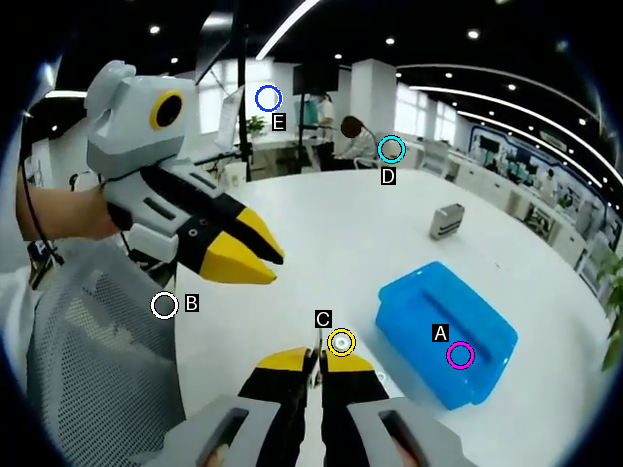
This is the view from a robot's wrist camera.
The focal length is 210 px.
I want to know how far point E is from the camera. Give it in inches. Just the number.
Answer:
133.3
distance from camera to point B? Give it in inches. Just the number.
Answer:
9.2
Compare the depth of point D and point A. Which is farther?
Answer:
point D
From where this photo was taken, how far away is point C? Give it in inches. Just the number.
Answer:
8.4
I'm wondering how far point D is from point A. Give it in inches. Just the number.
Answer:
144.1
